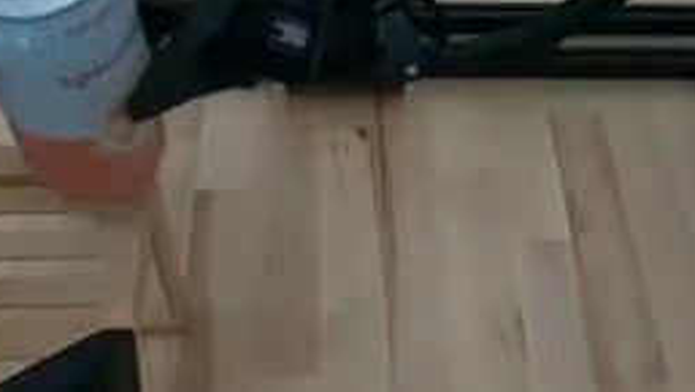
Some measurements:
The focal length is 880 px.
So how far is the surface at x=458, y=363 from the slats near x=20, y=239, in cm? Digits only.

29.2

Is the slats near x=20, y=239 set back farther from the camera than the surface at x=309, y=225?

nope

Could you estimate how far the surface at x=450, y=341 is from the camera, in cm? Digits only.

59.0

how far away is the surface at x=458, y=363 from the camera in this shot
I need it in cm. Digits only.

58.0

